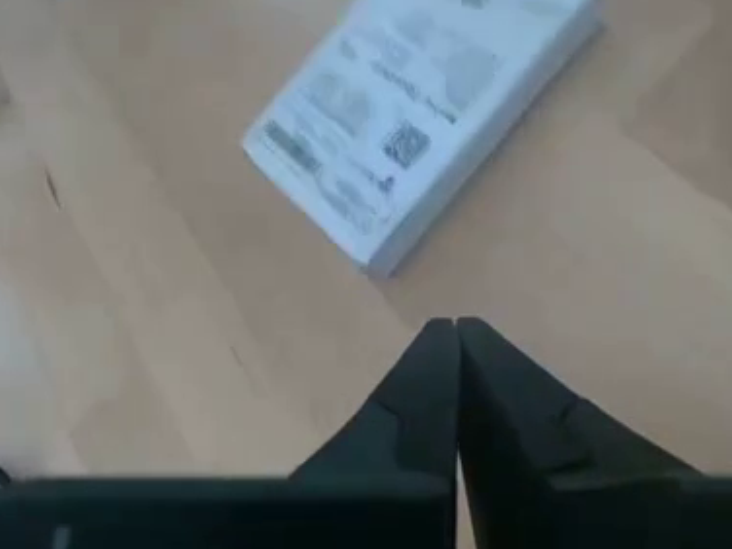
Who's farther from the camera here, the point at (109, 119) or the point at (316, 182)?
(1) the point at (316, 182) (2) the point at (109, 119)

(2) the point at (109, 119)

Say the depth of the point at (662, 254).
(1) 10.5 cm (2) 17.7 cm (3) 6.3 cm

(2) 17.7 cm

Please report the distance between the lens and the point at (277, 242).
(1) 144.0 cm (2) 44.5 cm (3) 80.1 cm (4) 24.7 cm

(4) 24.7 cm

Determine the distance from the point at (277, 242) to the point at (109, 119).
(1) 41.3 cm (2) 28.6 cm (3) 13.7 cm (4) 19.7 cm

(3) 13.7 cm

